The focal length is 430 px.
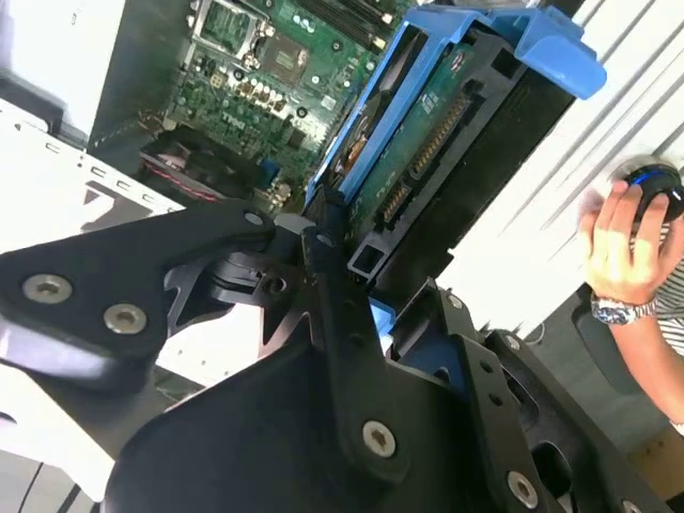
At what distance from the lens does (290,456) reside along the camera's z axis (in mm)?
62

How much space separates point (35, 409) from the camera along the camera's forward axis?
0.062 m

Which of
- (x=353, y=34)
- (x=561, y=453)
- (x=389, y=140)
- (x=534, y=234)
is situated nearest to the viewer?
(x=561, y=453)

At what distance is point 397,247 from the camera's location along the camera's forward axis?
0.126 m

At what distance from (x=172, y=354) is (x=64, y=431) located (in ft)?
2.198

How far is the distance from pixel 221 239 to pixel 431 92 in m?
0.077

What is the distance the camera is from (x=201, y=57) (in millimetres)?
429

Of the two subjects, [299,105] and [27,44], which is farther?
[299,105]

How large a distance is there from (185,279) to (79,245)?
0.076 ft

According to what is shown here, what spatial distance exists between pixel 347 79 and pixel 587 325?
0.498m

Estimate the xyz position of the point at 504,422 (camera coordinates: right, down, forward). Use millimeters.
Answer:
(31, 32, 79)

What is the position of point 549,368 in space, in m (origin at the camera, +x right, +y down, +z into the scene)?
(0.875, 0.474, 1.755)

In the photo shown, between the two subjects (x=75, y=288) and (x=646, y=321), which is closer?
(x=75, y=288)

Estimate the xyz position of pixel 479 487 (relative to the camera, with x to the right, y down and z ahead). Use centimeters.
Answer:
(2.2, 3.7, 6.7)

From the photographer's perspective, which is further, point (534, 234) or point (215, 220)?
point (534, 234)

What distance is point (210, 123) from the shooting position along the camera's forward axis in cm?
46.6

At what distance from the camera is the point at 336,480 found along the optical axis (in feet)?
0.197

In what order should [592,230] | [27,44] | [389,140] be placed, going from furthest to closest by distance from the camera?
1. [592,230]
2. [27,44]
3. [389,140]

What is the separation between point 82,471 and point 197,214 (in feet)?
0.185

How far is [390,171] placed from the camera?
0.429 feet

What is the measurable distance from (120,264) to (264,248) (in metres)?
0.040

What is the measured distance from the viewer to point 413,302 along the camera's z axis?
129mm

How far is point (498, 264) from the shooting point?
1.793 feet
